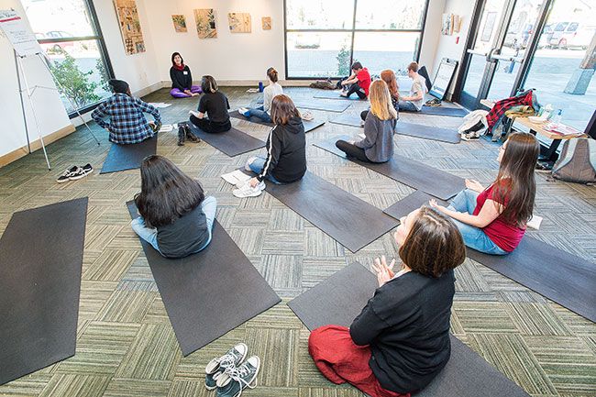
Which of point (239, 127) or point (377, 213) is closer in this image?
point (377, 213)

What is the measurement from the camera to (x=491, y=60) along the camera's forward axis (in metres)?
4.89

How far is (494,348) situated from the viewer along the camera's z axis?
63.3 inches

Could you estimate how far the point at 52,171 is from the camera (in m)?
3.54

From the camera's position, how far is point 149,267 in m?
2.17

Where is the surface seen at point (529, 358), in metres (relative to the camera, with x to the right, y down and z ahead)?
(1.23, 0.85, 1.57)

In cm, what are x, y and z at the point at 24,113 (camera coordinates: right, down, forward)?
(-351, -109, 379)

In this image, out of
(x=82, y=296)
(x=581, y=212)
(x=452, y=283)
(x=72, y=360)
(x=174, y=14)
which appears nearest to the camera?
(x=452, y=283)

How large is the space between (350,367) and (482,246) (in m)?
1.43

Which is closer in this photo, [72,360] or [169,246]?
[72,360]

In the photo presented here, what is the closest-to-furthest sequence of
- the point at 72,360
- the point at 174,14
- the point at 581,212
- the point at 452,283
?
the point at 452,283, the point at 72,360, the point at 581,212, the point at 174,14

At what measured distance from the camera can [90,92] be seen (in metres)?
5.28

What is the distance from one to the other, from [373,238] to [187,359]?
1.55 m

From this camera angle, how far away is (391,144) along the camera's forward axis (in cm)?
355

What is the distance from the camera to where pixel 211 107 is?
4355 millimetres

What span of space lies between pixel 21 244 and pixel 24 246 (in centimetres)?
5

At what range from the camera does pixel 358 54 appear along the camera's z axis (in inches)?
277

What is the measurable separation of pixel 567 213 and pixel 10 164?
619 centimetres

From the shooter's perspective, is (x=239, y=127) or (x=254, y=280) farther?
(x=239, y=127)

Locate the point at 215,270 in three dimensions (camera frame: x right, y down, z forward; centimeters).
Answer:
(-59, 52, 211)

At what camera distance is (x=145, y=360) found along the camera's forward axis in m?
1.58

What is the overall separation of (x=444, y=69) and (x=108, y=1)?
6.65 m

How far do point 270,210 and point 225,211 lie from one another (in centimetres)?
42
